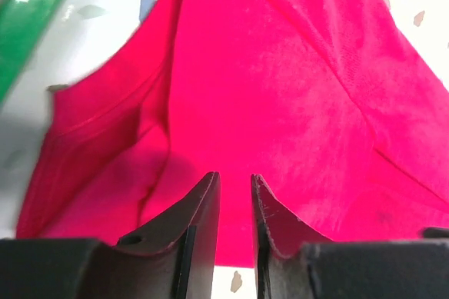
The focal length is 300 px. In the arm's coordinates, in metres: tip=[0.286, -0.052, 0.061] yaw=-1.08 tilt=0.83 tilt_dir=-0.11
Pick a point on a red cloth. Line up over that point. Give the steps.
Red cloth: pixel (300, 88)
Going straight down, the gripper lands at: (201, 159)
Gap right in the picture ≈ 0.079 m
Gap up in the picture ≈ 0.041 m
Picture right, in the arm's axes = (cos(yaw), sin(yaw)) = (cos(-1.08), sin(-1.08)) = (0.471, -0.882)
Picture up, in the arm's axes = (-sin(yaw), cos(yaw)) = (0.882, 0.471)
Move = gap right × picture right + gap up × picture up = 0.079 × (0.471, -0.882) + 0.041 × (0.882, 0.471) = (0.073, -0.050) m
New position = tip + move = (0.286, -0.052) + (0.073, -0.050) = (0.359, -0.102) m
Distance to move = √(0.073² + (-0.050)²) = 0.088 m
Lined up before the move (within 0.02 m)? 0.088 ≥ 0.02, so no
